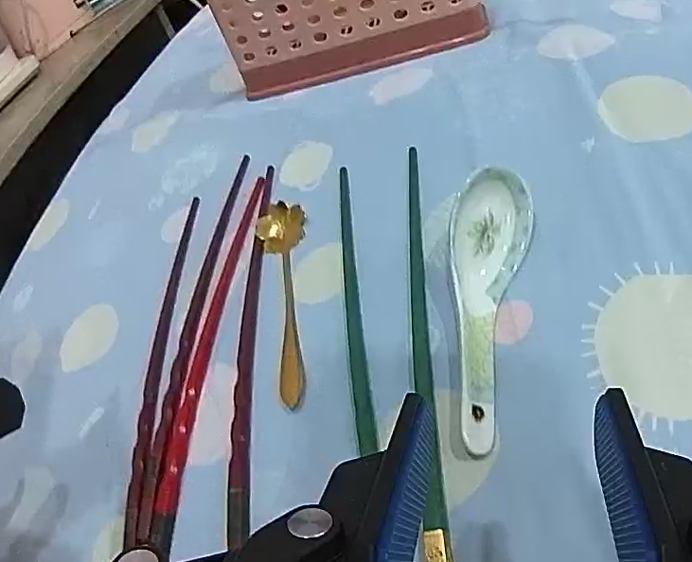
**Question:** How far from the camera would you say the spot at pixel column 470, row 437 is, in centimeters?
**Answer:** Approx. 19.5cm.

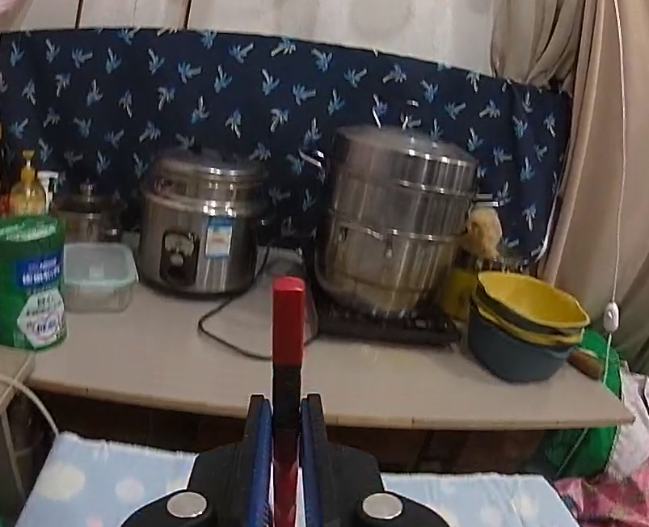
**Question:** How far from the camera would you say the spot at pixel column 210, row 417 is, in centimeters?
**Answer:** Approx. 73.2cm.

